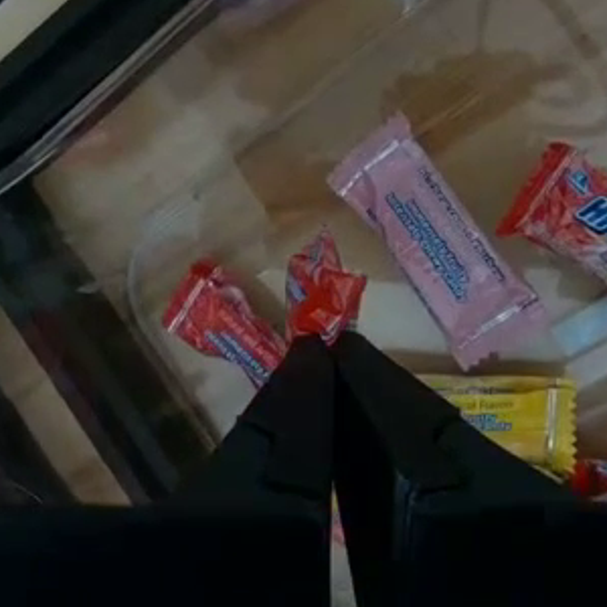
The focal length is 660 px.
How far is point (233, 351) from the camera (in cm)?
18.2
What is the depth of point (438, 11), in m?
0.17
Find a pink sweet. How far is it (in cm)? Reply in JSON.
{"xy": [484, 306], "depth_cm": 17.1}
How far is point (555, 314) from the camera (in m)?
0.17
